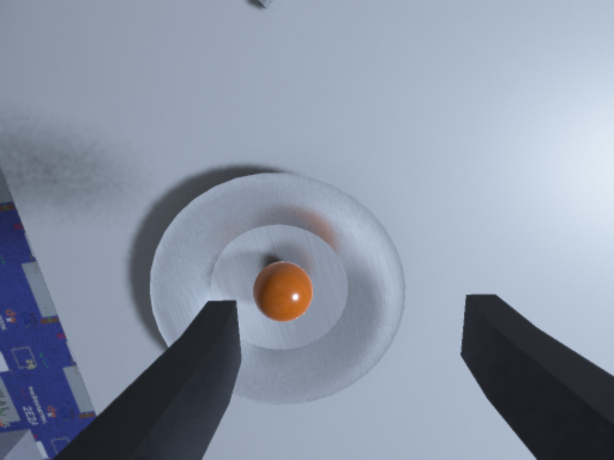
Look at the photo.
In which lateral direction, left or right, does the ball @ column 283, row 291 sit relative to the gripper?
Answer: Left.
Which gripper-frame move puts the fingers right at the spot at column 321, row 347?
Answer: Left: 4 millimeters, down: 104 millimeters, forward: 147 millimeters.
Looking at the image, how far left or right of the fingertips is the plate @ column 306, row 236?
Answer: Left: 16 millimeters.
Should the TCP slide left or right to align with the spot at column 392, row 421?
Answer: Right.
tool tip to the spot at column 339, row 100, distance please
Answer: Approximately 169 millimeters.
